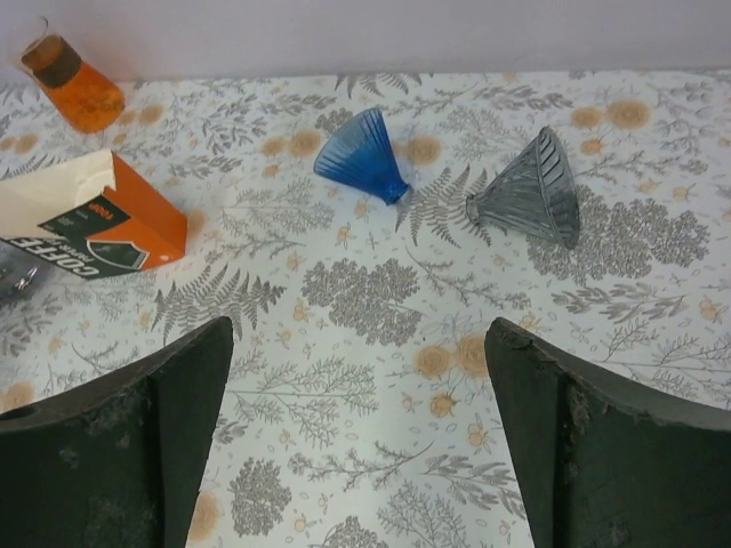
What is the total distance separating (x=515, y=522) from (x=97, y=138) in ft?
2.309

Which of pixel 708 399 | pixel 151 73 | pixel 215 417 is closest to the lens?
pixel 215 417

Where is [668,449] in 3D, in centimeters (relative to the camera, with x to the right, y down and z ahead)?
(4.3, 2.4, 6.2)

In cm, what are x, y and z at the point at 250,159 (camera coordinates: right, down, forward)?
(-14.1, -14.5, 55.8)

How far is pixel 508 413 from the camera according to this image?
0.128 meters

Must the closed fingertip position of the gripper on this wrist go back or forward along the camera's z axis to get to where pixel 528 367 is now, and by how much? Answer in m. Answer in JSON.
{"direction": "back", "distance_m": 0.036}

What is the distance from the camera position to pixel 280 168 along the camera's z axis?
541 millimetres

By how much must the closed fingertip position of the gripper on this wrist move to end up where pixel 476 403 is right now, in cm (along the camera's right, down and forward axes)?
(9.9, 9.2, 23.2)

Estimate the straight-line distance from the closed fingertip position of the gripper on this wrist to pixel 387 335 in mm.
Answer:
279

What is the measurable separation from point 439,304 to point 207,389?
1.052ft

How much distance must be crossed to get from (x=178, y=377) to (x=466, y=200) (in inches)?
15.79

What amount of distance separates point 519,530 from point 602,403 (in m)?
0.318

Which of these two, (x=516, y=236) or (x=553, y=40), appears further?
(x=553, y=40)

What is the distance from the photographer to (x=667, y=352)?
1.195 ft

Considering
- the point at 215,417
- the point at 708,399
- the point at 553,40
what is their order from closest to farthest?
the point at 215,417 → the point at 708,399 → the point at 553,40

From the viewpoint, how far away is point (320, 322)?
17.52 inches

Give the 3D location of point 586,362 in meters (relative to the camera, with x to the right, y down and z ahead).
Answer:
(0.052, 0.020, 0.104)

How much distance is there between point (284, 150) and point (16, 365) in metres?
0.399

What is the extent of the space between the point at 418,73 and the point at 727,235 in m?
0.371

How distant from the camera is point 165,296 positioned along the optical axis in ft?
1.644

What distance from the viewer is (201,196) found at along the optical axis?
55.0 cm

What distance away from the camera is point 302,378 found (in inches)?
16.75

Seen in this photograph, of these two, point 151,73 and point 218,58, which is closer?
point 218,58

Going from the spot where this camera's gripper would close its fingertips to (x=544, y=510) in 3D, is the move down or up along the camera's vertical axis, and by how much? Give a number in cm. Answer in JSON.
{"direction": "down", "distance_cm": 3.8}

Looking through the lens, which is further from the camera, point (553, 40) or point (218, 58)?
point (218, 58)

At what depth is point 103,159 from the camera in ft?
1.394

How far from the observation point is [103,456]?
7.6 cm
